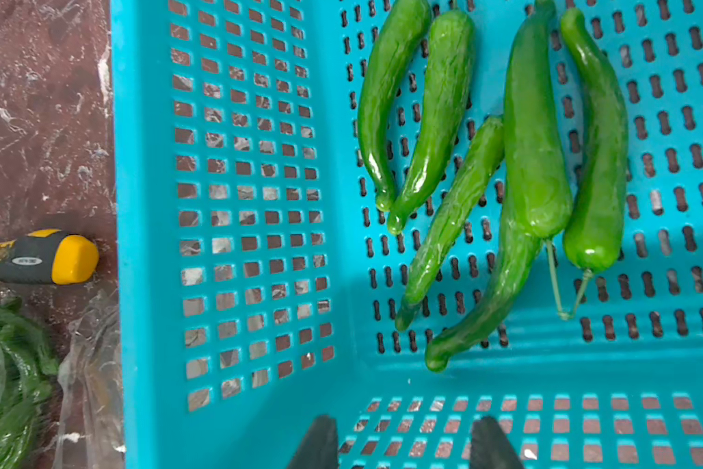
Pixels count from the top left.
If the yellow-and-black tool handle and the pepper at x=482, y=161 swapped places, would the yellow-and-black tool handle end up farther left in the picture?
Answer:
no
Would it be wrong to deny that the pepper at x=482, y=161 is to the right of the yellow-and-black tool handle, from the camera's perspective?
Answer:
yes
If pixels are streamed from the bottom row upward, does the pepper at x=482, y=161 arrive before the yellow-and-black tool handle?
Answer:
no
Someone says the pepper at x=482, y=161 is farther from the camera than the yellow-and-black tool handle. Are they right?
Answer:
no
